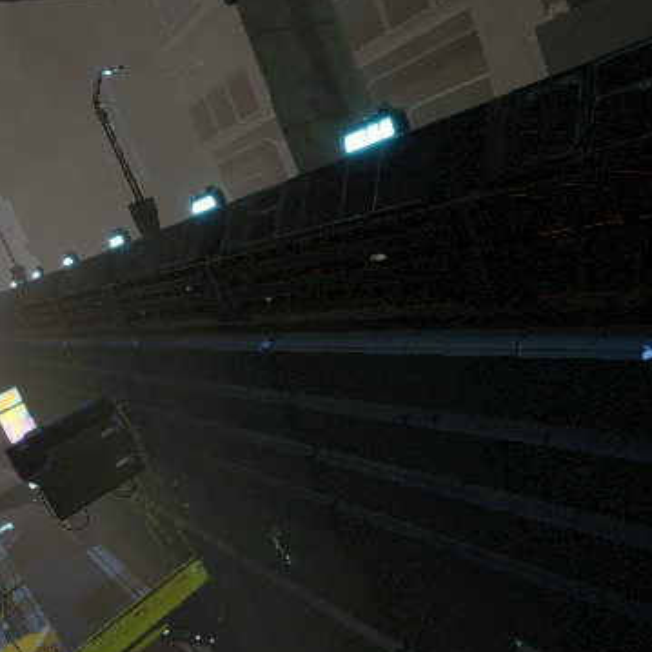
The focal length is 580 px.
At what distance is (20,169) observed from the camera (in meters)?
62.6

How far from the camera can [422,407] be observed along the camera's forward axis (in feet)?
21.9

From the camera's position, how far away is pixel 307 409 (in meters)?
8.80

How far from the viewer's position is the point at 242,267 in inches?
381

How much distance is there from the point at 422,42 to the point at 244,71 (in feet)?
42.8

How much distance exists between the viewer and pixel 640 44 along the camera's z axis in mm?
4205

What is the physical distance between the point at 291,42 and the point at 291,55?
0.25 meters

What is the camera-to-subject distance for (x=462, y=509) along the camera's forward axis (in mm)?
6954

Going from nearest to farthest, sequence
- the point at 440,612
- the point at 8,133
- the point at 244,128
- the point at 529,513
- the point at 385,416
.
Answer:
the point at 529,513 → the point at 385,416 → the point at 440,612 → the point at 244,128 → the point at 8,133

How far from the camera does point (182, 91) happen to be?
1452 inches

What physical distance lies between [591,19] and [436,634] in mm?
13519

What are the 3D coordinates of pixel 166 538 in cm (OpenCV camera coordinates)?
(-499, 673, 2036)

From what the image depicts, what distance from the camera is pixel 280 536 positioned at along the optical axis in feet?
41.0

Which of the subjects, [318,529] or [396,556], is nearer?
[396,556]

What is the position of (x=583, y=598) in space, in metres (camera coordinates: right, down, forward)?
(2.70, 2.79, 6.04)

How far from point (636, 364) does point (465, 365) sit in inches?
70.2

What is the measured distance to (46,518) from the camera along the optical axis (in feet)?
133

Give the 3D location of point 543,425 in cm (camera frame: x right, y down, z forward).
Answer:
(215, 96, 559)

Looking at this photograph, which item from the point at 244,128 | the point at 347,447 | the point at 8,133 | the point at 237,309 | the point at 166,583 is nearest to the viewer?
the point at 347,447

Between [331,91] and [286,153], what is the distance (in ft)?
68.4

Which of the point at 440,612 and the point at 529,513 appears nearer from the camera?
the point at 529,513

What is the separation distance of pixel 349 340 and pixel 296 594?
8.01 metres
